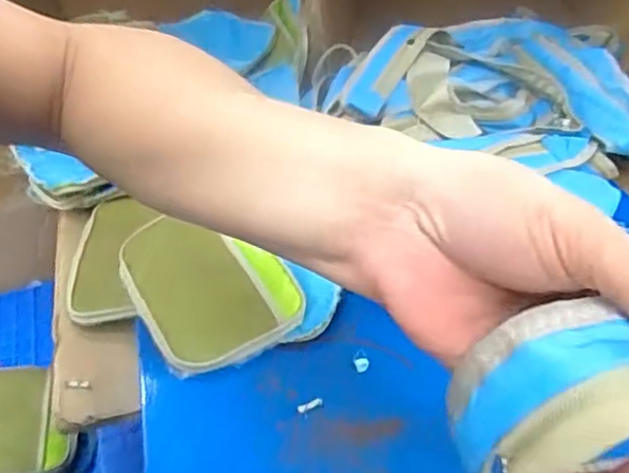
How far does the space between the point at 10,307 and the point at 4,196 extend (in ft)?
0.622

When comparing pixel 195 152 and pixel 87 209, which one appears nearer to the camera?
pixel 195 152

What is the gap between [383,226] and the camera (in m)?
0.237

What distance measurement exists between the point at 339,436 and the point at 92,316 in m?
0.278

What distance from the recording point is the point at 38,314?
110.0 centimetres

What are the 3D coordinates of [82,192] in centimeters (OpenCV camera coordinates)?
(-26.7, -5.0, 74.3)

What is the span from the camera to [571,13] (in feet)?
4.097

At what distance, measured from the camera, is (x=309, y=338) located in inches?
22.97

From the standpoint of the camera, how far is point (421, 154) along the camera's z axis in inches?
9.45

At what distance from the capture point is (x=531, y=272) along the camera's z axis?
8.53 inches

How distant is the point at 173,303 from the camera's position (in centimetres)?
58.1

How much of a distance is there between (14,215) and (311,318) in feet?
2.304

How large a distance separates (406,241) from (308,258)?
0.155 feet

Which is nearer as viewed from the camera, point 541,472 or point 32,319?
point 541,472

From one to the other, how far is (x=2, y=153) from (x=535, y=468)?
3.419 feet

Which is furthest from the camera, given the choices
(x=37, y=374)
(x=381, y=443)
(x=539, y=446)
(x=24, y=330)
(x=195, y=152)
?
(x=24, y=330)

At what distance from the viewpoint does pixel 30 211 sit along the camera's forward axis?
1081mm

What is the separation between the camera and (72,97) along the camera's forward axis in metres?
0.330

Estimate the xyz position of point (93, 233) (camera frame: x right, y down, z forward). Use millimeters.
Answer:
(-250, -3, 730)

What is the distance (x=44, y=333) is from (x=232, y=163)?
3.043ft

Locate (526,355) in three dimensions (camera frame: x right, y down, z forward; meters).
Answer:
(0.070, 0.039, 0.213)

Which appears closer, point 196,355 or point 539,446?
point 539,446

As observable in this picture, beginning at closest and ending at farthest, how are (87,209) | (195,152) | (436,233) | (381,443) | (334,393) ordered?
(436,233) → (195,152) → (381,443) → (334,393) → (87,209)
